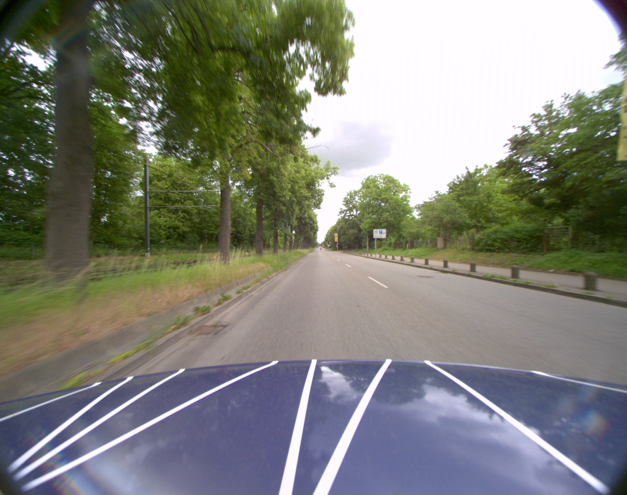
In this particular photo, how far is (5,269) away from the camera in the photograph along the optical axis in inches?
479

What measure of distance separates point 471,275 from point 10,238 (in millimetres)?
26851

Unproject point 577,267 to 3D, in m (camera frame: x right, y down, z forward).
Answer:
(11.85, 0.79, 9.93)

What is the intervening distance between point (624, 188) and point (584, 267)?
3.46m

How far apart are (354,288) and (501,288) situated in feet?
18.7

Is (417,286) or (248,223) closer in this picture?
(417,286)

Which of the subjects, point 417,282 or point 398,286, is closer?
point 398,286

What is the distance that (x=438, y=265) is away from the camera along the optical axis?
56.0ft

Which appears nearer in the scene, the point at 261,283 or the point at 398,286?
the point at 398,286

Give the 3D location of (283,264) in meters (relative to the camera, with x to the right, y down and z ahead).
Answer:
(-2.49, 1.17, 17.69)

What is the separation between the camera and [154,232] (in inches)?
987

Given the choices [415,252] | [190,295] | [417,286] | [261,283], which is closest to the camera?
[190,295]

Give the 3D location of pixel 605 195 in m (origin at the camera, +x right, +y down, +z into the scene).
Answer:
(12.69, -2.35, 9.61)

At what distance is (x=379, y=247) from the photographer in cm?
4790

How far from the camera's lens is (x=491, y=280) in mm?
9604

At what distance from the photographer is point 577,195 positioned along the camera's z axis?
12.7m

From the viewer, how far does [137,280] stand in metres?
6.38

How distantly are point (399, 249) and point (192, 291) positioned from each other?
33521 mm

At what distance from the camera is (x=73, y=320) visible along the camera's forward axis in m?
3.55

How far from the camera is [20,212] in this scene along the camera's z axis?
14418 millimetres

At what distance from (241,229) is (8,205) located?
114 ft

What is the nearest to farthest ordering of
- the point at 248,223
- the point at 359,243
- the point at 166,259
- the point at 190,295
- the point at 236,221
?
the point at 190,295 → the point at 166,259 → the point at 236,221 → the point at 248,223 → the point at 359,243

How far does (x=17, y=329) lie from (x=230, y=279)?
16.0 ft
